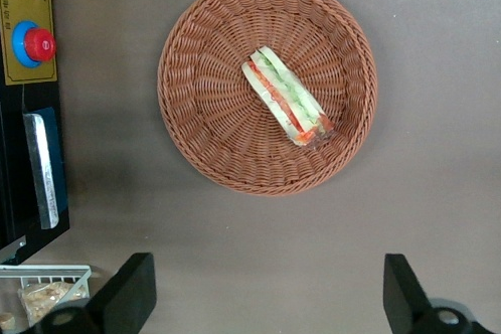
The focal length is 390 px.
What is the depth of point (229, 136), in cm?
57.8
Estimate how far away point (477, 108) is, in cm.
57.3
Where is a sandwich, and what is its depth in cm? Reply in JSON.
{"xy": [287, 97], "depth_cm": 47.8}
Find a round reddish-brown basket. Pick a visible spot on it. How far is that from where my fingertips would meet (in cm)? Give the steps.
Where the fingertips would meet: at (272, 260), depth ≈ 16.3 cm
Round reddish-brown basket: at (203, 131), depth ≈ 57.1 cm
Ahead = object depth − fingertip depth = 57.1 − 16.3 = 40.8 cm
Right of the fingertips ≈ -13.1 cm
Down from the fingertips ≈ -5.8 cm
Distance = √(ahead² + right² + down²) = √(40.8² + (-13.1)² + (-5.8)²) = 43.2 cm
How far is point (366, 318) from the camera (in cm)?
66.2
